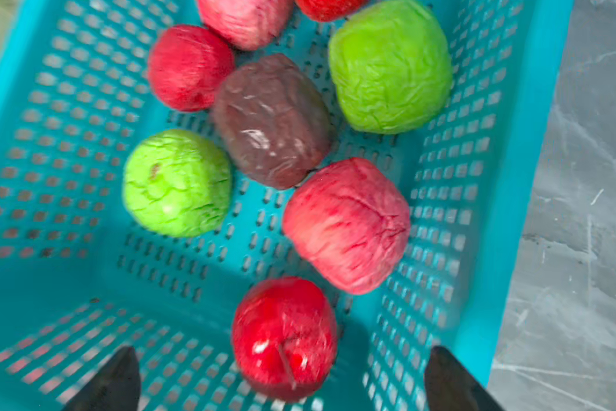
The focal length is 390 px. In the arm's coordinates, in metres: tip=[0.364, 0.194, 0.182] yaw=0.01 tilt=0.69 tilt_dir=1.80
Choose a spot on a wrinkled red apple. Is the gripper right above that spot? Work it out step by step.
Wrinkled red apple: pixel (283, 327)
Where the gripper would land: (326, 295)
Error right in the picture: about -0.021 m
Error up in the picture: about -0.013 m
Picture right, in the arm's axes = (cos(yaw), sin(yaw)) = (cos(0.01), sin(0.01)) = (1.000, 0.010)
Picture up, in the arm's axes = (-sin(yaw), cos(yaw)) = (-0.010, 1.000)
Move = error right * picture right + error up * picture up = -0.021 * (1.000, 0.010) + (-0.013) * (-0.010, 1.000) = (-0.021, -0.013) m
Target = tip + move = (0.364, 0.194) + (-0.021, -0.013) = (0.343, 0.181) m
Distance to move = sqrt((-0.021)^2 + (-0.013)^2) = 0.025 m
Lined up (within 0.02 m)? 0.025 >= 0.02, so no
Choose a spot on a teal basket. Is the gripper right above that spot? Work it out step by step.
Teal basket: pixel (43, 283)
Where the gripper would land: (326, 295)
Error right in the picture: about -0.179 m
Error up in the picture: about 0.003 m
Picture right, in the arm's axes = (cos(yaw), sin(yaw)) = (cos(0.01), sin(0.01)) = (1.000, 0.010)
Picture up, in the arm's axes = (-sin(yaw), cos(yaw)) = (-0.010, 1.000)
Move = error right * picture right + error up * picture up = -0.179 * (1.000, 0.010) + 0.003 * (-0.010, 1.000) = (-0.179, 0.001) m
Target = tip + move = (0.364, 0.194) + (-0.179, 0.001) = (0.185, 0.195) m
Distance to move = sqrt((-0.179)^2 + 0.001^2) = 0.179 m
Lined up (within 0.02 m)? 0.179 >= 0.02, so no
